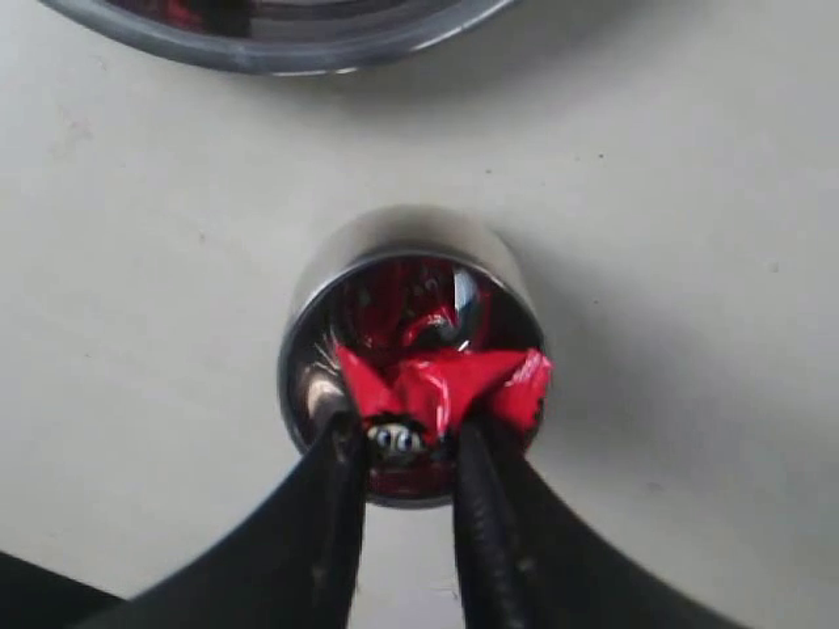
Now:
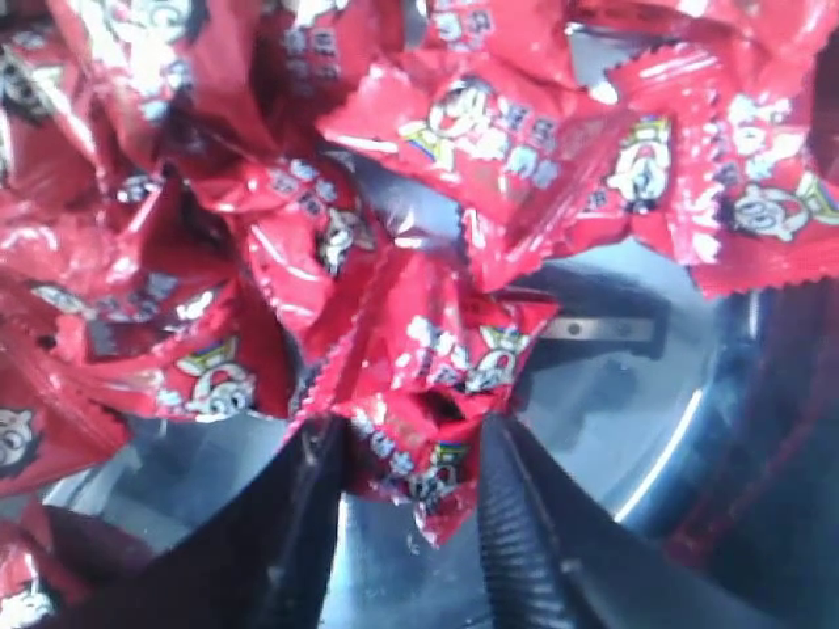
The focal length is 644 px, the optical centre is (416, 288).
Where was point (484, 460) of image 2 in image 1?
on the gripper
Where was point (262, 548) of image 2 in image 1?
on the gripper
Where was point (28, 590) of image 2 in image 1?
out of view
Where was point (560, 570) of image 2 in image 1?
on the gripper
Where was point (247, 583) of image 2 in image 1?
on the gripper
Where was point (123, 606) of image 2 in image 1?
on the gripper
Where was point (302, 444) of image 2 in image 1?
on the gripper
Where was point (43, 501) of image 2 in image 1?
out of view
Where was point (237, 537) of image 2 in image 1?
on the gripper
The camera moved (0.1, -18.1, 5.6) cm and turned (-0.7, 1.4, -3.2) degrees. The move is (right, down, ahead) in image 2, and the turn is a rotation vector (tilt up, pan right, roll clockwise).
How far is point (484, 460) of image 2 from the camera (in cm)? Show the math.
Match in image 1: it moves with the camera, so can't triangulate
Estimated depth ≈ 10.9 cm
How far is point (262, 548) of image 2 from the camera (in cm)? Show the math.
Match in image 1: it moves with the camera, so can't triangulate
Estimated depth ≈ 7.3 cm
